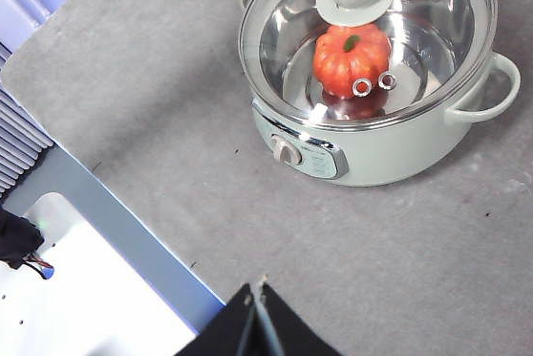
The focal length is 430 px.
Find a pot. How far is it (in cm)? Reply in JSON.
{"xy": [392, 141], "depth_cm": 38.9}
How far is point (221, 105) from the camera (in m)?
0.597
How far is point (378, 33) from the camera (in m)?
0.445
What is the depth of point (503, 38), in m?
0.518
